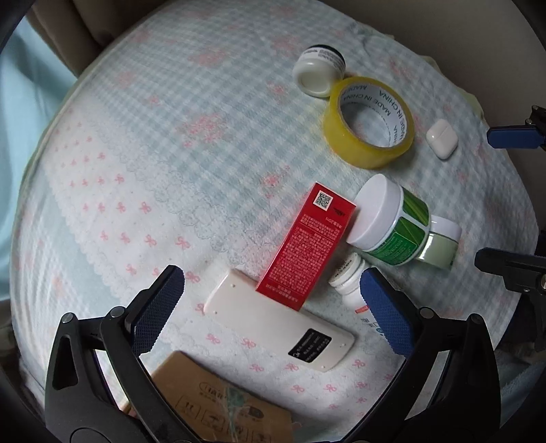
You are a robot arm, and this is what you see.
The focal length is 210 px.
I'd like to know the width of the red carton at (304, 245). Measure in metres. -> 0.041 m
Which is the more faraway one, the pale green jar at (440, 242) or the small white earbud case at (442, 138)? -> the small white earbud case
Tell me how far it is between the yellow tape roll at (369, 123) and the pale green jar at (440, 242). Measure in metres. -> 0.162 m
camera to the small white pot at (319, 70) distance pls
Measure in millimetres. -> 192 mm
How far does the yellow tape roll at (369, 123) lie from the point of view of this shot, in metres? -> 0.224 m
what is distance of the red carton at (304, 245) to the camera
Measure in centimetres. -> 16.6 cm
